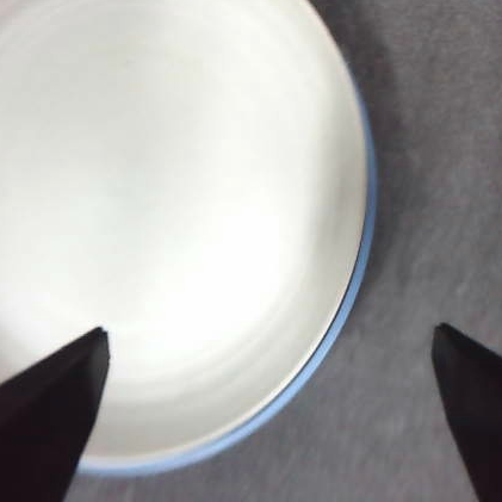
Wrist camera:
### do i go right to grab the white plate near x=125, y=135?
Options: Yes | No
No

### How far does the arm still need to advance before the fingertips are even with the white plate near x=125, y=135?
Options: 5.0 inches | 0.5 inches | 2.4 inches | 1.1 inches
5.0 inches

